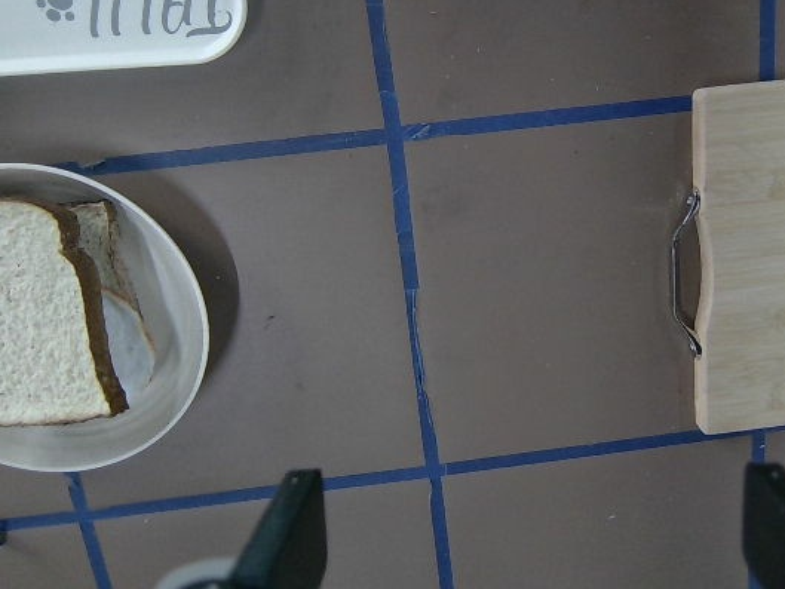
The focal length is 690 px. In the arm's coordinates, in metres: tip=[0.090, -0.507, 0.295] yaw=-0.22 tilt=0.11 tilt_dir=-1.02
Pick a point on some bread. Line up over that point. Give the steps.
Bread: pixel (57, 380)
Spot straight below the gripper: (463, 239)
Gap right in the picture ≈ -0.241 m
Gap up in the picture ≈ -0.067 m
Picture right, in the arm's axes = (cos(yaw), sin(yaw)) = (cos(-0.22), sin(-0.22)) = (0.976, -0.218)
Picture up, in the arm's axes = (-sin(yaw), cos(yaw)) = (0.218, 0.976)
Move = gap right × picture right + gap up × picture up = -0.241 × (0.976, -0.218) + (-0.067) × (0.218, 0.976) = (-0.250, -0.013) m
Target = tip + move = (0.090, -0.507) + (-0.250, -0.013) = (-0.160, -0.520) m
Distance to move = √((-0.250)² + (-0.013)²) = 0.250 m
Already lined up (within 0.02 m)? 0.250 ≥ 0.02, so no
